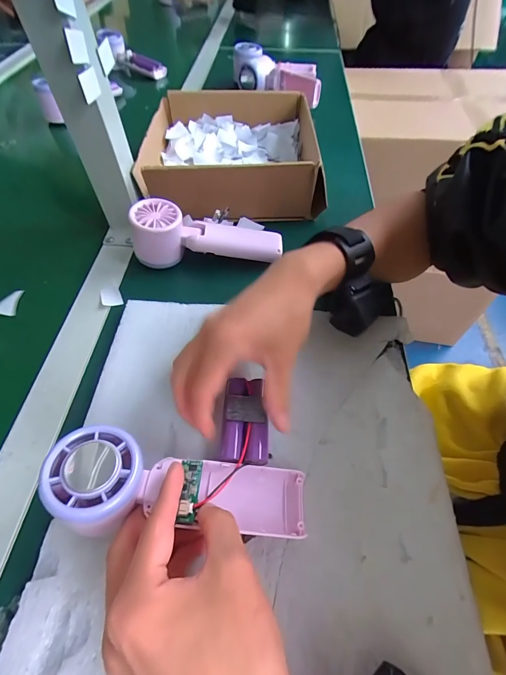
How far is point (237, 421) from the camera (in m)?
0.25
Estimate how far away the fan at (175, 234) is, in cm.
36.6
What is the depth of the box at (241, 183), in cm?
45.3
